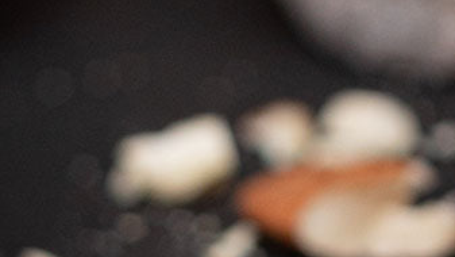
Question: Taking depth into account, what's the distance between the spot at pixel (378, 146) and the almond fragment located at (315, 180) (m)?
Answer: Roughly 0.012 meters

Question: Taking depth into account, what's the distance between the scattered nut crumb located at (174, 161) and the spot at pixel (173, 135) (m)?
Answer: Roughly 0.004 meters

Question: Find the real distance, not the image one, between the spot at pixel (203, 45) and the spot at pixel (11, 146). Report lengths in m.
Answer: Roughly 0.025 meters

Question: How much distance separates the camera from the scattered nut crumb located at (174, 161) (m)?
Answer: Roughly 0.266 meters

